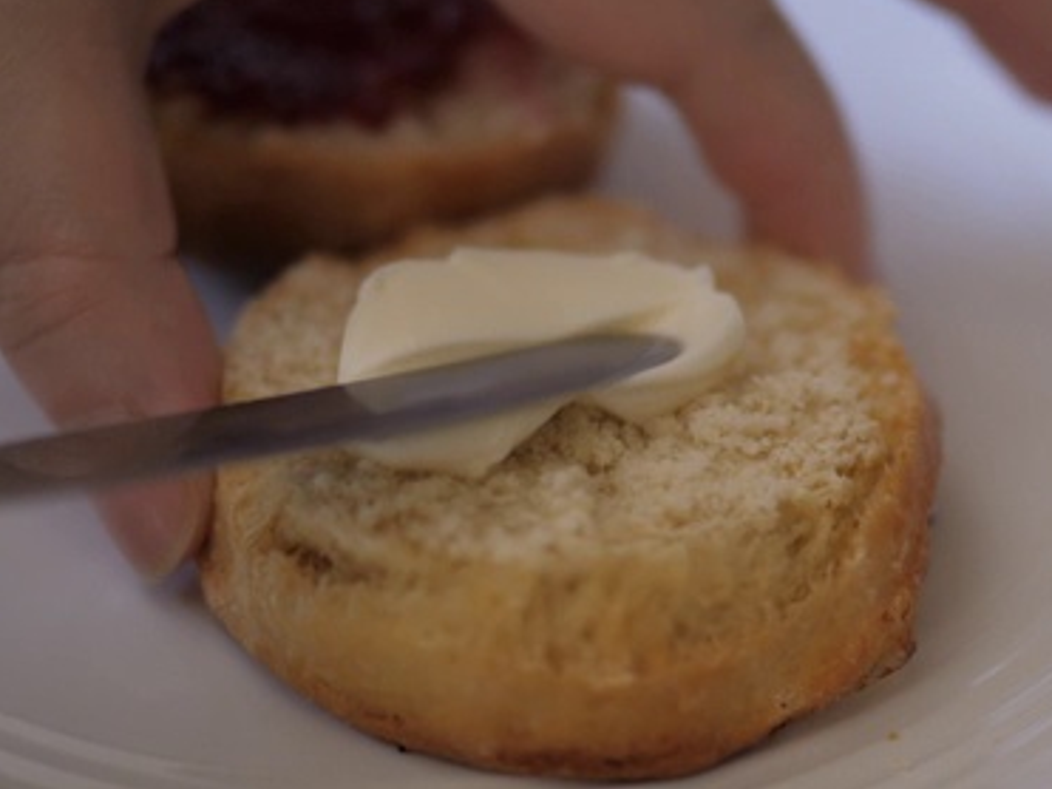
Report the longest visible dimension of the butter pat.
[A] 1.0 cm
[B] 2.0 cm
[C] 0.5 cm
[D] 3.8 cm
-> [D] 3.8 cm
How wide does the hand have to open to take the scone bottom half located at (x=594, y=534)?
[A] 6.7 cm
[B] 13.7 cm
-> [A] 6.7 cm
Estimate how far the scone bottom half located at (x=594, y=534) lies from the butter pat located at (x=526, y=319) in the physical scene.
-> 2.4 cm.
